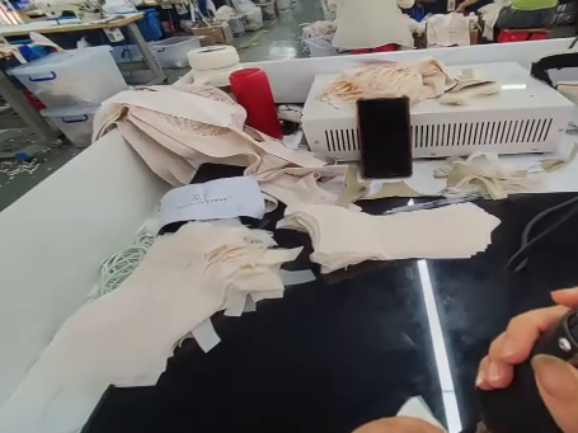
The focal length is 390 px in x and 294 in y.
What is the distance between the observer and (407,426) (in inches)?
10.08

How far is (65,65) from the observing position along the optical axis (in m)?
2.204

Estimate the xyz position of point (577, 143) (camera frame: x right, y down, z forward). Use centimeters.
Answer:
(44.3, -14.8, 54.6)

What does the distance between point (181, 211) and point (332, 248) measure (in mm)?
217

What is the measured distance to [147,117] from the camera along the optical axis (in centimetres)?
53.9

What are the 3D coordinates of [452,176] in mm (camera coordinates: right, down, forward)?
(235, -76, 535)

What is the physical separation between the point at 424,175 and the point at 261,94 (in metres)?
0.335

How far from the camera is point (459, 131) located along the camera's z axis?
556 mm

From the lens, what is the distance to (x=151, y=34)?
10.739 ft

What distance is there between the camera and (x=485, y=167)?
0.525 metres

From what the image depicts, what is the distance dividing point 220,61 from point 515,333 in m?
0.742

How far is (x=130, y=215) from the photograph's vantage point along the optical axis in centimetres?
57.5

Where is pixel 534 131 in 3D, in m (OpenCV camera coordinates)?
(0.371, -0.171, 0.542)

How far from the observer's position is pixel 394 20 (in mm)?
2314

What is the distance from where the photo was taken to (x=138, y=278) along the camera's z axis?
0.441 metres

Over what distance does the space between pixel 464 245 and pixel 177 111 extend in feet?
1.459

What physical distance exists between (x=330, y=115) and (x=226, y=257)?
326mm
